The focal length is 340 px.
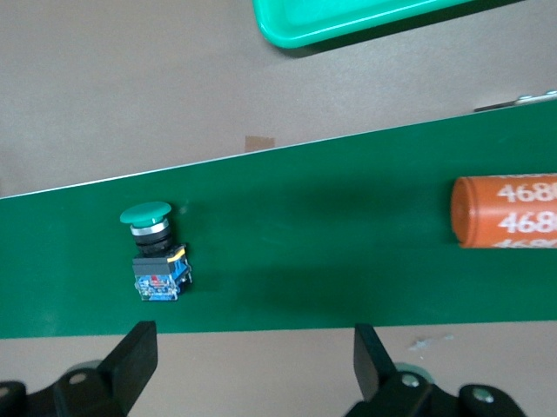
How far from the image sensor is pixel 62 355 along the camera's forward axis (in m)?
0.451

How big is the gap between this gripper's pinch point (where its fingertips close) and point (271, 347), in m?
0.231

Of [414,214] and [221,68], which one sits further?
[221,68]

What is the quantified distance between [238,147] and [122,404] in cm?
24.8

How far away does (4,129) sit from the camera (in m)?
0.385

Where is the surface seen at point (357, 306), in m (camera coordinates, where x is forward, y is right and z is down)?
(0.260, 0.059, 0.075)

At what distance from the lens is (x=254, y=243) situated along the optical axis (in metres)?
0.268

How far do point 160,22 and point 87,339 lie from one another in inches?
15.31

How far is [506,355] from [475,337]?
3.2 cm

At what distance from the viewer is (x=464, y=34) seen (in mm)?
263

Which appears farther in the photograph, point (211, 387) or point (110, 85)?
point (211, 387)

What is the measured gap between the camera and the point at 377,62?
0.281 meters

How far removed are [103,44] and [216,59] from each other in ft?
0.402

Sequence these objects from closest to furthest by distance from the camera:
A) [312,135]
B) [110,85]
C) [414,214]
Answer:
[414,214] → [312,135] → [110,85]

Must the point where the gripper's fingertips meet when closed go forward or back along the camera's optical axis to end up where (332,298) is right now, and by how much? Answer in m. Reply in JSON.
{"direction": "forward", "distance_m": 0.099}

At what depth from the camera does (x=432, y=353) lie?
333 mm

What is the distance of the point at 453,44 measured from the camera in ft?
0.872

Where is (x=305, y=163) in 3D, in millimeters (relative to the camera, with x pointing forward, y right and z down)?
(244, 18, -34)

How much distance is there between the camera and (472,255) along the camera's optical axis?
233mm

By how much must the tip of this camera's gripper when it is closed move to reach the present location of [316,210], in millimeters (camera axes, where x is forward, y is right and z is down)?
(86, 37, -59)

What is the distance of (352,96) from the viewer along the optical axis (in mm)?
292

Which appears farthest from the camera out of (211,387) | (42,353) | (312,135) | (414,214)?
(42,353)

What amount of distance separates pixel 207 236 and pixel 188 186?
4.4 centimetres

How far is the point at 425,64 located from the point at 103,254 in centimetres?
32.5

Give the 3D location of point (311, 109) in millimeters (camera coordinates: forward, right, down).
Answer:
(303, 27, -90)

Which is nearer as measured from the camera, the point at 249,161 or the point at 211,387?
the point at 249,161

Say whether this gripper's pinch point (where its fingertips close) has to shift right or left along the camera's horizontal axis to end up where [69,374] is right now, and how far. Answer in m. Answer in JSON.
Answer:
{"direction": "left", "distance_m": 0.056}
